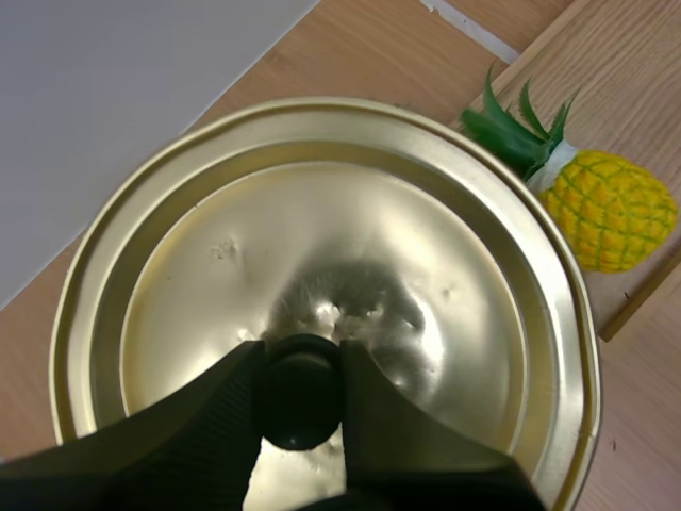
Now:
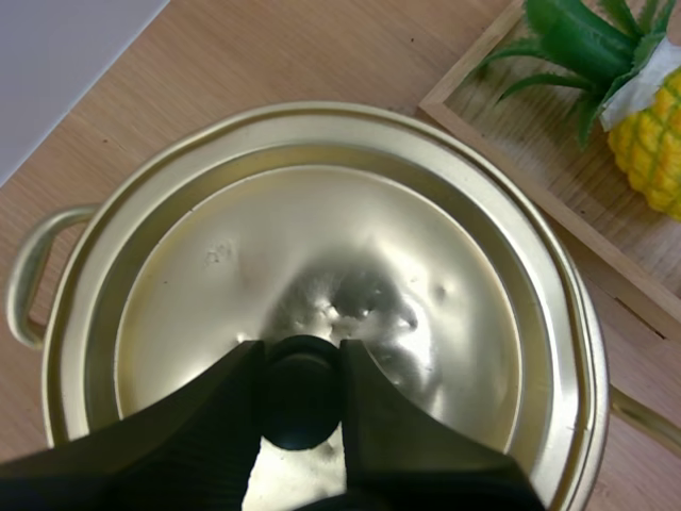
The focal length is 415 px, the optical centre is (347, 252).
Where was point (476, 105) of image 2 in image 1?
hidden
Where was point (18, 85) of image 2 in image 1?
[108, 153]
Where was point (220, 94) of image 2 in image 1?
hidden
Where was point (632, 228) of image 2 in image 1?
hidden
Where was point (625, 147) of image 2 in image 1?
hidden
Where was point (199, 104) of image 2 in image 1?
hidden
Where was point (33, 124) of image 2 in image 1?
[116, 180]
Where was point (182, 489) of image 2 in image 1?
on the gripper
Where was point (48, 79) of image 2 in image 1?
[130, 149]
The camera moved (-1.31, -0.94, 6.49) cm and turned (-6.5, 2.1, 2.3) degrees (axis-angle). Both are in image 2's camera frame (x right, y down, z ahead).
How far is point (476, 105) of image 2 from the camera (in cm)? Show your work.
In image 1: hidden, so can't triangulate
Depth by eye ≈ 20.2 cm
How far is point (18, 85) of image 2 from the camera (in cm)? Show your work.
In image 1: (108, 153)
Lens distortion: small
Without the rotation = (108, 153) rotated by (6.5, -2.1, -2.3) degrees = (74, 109)
Parallax in x = 74 - 18 = 56 px
Pixels from centre = 74 - 347 = -273 px
Depth = (focal length · move right - pixels from centre · move ahead) / parallax = (415 · (-1.31) - (-273) · 6.49) / 56 = (-543.65 - (-1771.77)) / 56 = 1228.12 / 56 = 21.9 cm
